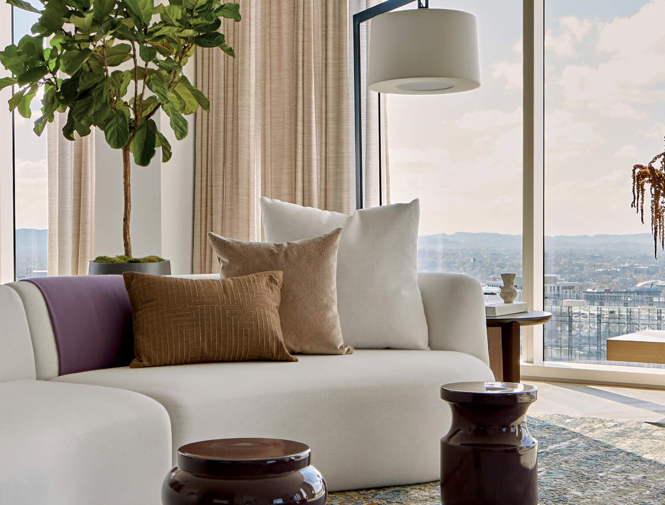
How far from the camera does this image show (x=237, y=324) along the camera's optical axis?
9.31 ft

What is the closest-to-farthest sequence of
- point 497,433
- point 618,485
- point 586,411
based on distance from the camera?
point 497,433 → point 618,485 → point 586,411

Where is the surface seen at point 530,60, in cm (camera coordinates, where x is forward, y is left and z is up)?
(521, -110, 107)

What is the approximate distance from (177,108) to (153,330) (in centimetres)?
159

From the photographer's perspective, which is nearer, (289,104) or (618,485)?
(618,485)

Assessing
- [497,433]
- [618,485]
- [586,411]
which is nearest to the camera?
[497,433]

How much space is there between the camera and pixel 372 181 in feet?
17.5

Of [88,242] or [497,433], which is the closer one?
[497,433]

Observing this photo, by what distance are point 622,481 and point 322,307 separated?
1066 millimetres

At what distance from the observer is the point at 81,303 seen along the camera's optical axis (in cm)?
284

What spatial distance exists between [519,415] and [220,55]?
3.97 m

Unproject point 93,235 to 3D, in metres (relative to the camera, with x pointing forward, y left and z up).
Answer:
(5.84, 1.55, 0.11)

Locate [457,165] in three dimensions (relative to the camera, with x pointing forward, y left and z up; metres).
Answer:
(5.39, -0.72, 0.50)

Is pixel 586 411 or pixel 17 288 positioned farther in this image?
pixel 586 411

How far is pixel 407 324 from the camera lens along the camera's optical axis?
3.17 m

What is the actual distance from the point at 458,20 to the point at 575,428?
169 centimetres

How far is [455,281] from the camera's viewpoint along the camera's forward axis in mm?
3220

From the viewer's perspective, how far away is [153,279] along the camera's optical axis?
9.41ft

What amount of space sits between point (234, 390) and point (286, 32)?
3.52m

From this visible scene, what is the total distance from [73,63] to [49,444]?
217cm

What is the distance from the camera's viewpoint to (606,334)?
5.13 meters

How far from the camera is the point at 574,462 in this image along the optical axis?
10.3 ft

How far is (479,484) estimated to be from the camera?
7.79 feet
